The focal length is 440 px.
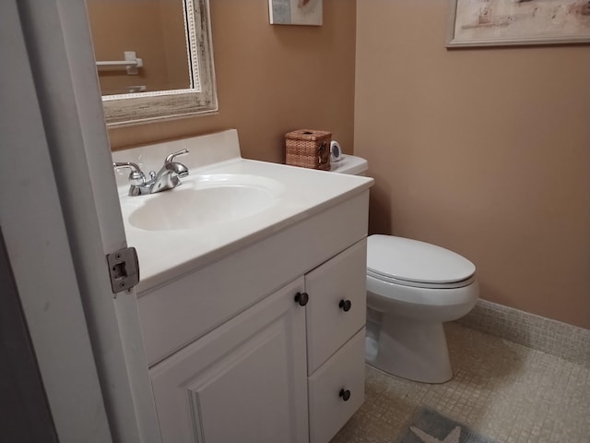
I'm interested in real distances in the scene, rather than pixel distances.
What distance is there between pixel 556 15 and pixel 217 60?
3.64 ft

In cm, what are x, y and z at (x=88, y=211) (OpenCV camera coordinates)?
(-20, -1, 44)

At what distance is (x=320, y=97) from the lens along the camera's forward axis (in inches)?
69.3

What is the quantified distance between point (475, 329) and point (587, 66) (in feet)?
3.62

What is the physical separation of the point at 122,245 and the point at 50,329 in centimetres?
11

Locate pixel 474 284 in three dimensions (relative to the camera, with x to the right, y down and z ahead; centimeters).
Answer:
(61, 21, 151)

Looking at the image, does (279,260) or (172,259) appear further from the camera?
(279,260)

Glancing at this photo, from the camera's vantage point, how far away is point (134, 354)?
535mm

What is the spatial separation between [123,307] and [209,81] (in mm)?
959

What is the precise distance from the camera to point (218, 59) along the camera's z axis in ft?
4.37

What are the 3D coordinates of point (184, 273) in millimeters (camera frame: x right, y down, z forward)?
(-179, 85, 723)

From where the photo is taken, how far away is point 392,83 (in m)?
1.86

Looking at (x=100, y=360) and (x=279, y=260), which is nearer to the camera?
(x=100, y=360)

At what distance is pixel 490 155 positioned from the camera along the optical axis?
5.57ft

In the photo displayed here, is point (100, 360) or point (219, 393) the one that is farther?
point (219, 393)

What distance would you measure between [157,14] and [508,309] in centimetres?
167

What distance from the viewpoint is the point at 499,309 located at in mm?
1848

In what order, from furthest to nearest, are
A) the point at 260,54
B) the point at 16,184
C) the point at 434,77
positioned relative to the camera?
the point at 434,77
the point at 260,54
the point at 16,184

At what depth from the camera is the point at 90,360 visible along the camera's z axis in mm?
473

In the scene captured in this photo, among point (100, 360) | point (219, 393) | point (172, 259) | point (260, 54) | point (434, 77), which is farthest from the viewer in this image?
point (434, 77)

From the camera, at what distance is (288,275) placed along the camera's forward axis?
3.14ft

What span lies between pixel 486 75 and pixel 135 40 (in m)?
1.22

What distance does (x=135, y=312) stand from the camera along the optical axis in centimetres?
53
